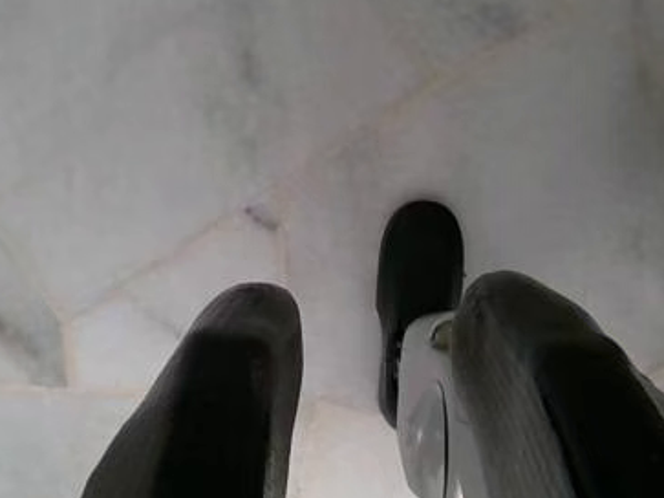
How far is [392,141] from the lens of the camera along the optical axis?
2.132ft

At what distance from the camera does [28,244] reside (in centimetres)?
67.0

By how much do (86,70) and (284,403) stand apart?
0.627 meters

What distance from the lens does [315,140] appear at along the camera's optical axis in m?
0.652

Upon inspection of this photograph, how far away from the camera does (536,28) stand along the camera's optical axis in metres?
0.639

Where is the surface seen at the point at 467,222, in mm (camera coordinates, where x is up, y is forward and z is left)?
(23, 654, -118)

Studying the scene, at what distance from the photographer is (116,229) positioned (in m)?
0.665

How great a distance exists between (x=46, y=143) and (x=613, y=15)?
50.3 cm

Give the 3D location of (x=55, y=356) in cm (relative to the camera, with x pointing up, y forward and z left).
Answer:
(-9.7, 67.9, 25.2)

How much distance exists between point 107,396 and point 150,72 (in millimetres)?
294

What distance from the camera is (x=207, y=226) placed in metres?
0.662

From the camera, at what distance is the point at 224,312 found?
0.309 ft

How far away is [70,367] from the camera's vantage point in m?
0.680

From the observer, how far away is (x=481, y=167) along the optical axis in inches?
25.58

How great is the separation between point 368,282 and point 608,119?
249mm

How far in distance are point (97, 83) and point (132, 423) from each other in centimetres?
62.6

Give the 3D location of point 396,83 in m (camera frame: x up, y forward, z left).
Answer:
(0.142, 0.645, -0.055)

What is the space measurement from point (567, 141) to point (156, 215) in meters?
0.364
